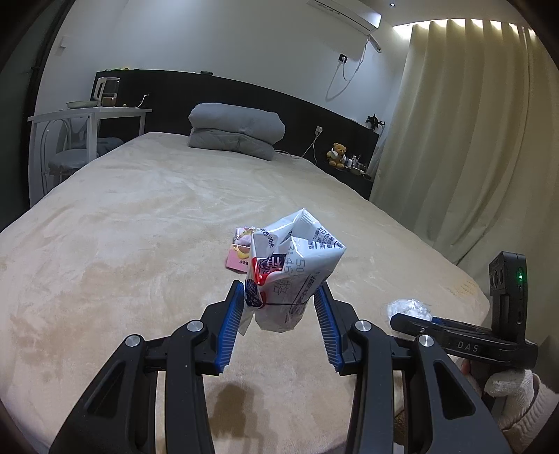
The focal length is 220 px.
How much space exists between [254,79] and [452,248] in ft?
6.724

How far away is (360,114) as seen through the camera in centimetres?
205.4

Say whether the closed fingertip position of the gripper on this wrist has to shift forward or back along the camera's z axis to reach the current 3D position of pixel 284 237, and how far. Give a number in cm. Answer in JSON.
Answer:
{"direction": "back", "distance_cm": 3.1}

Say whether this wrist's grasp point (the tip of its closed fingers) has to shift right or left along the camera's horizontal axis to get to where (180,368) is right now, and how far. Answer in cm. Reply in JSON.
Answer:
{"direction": "left", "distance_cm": 3.2}

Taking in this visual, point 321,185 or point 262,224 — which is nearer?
point 262,224

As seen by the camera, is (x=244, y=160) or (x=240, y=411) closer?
(x=240, y=411)

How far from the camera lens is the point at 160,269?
28.0 cm

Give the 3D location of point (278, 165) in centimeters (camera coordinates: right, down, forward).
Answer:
(-1.3, -44.6, 136.8)

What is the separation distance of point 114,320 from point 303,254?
0.232 meters

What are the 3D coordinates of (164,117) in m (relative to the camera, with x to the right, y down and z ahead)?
(-1.010, -1.003, 1.466)

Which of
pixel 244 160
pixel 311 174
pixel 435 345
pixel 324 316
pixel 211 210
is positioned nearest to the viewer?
pixel 435 345

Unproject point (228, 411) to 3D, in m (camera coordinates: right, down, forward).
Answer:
(-0.052, 0.178, 0.156)

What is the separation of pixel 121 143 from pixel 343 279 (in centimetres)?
186.9

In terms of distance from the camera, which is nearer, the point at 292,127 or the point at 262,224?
the point at 262,224

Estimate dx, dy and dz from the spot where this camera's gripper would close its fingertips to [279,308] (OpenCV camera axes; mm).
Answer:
(-1, 4, -25)

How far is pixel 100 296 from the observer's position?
0.186 metres

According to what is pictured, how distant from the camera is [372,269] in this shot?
0.469 m

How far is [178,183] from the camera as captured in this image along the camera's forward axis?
0.594 metres

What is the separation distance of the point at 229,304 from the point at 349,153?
7.890 feet

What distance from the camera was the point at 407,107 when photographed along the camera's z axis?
1.599 metres

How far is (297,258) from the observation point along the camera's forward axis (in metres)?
0.087

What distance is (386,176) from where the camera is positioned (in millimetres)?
1912

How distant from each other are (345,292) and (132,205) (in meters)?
0.487

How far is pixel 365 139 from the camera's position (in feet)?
7.123

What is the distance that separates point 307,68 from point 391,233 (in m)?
1.841

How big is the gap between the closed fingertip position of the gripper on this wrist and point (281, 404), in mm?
159

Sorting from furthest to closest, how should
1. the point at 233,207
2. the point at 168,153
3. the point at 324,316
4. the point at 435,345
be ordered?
the point at 168,153 > the point at 233,207 > the point at 324,316 > the point at 435,345
